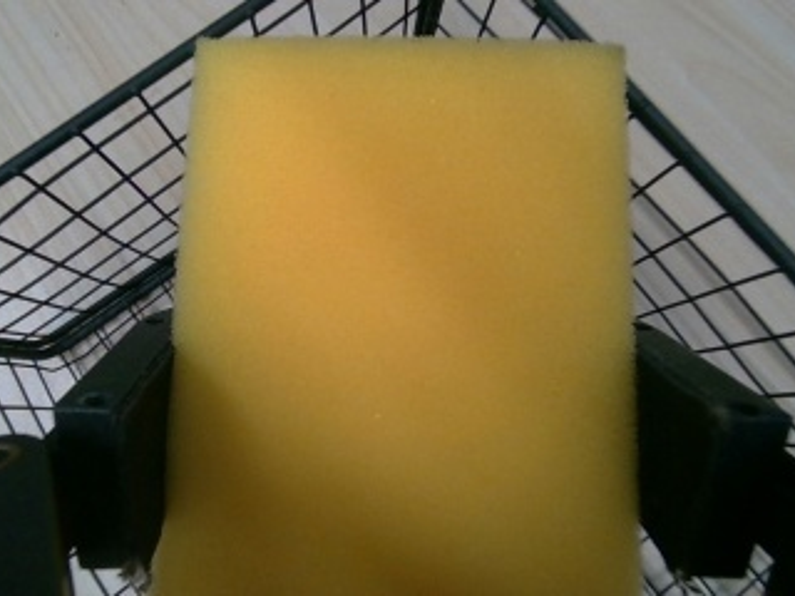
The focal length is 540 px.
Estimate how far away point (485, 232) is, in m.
0.078
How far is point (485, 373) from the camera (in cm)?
7.6
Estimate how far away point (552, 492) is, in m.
0.076
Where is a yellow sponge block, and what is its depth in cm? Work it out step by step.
Pixel: (403, 463)
Edges: (175, 317), (629, 317)
Size in the image = 629 - 175 = 454 px
Real size ≈ 6.6 cm
Depth = focal length · real size / size in the image = 540 · 6.6 / 454 = 7.9 cm
